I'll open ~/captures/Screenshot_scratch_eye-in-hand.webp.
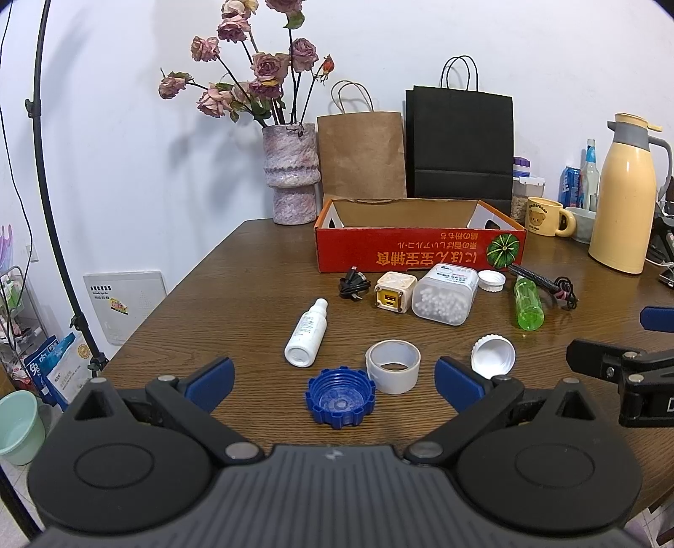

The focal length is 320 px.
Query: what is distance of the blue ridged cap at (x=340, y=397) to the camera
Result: Roughly 239 mm.
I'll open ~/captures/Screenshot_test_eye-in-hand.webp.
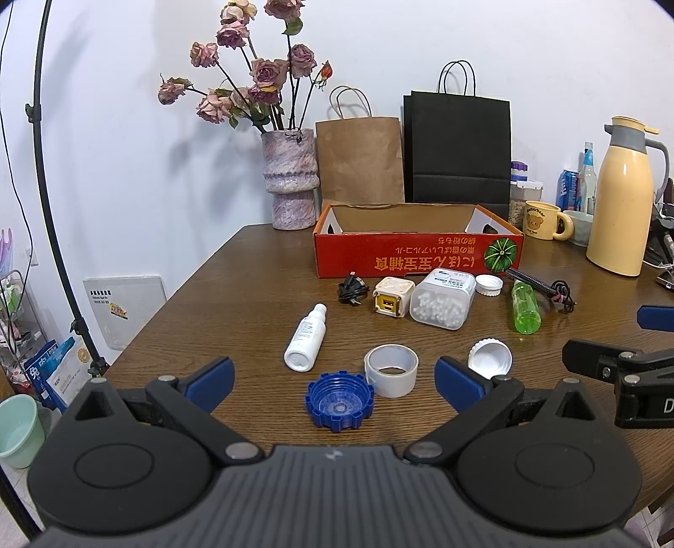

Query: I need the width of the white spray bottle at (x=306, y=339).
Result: Roughly 28 mm.
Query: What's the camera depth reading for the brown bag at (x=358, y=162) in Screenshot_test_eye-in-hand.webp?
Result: Roughly 723 mm.
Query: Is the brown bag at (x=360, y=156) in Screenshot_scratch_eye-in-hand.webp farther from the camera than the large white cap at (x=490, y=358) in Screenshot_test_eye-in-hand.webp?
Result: Yes.
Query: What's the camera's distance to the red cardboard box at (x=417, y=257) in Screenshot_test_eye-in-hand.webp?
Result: Roughly 458 mm.
